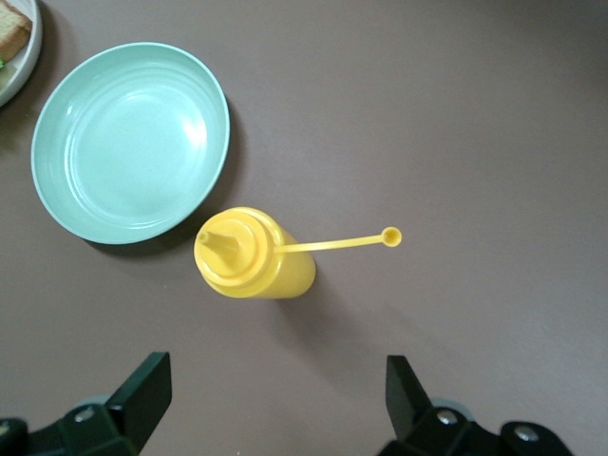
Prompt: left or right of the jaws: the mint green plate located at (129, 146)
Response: Left

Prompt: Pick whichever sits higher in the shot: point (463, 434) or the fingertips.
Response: The fingertips

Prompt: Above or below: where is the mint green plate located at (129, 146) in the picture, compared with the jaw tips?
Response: Above

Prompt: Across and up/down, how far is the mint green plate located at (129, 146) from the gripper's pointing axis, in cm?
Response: Left: 16.2cm; up: 11.8cm

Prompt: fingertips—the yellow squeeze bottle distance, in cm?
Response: 5.1cm

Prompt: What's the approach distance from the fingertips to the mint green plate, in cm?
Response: 21.5cm

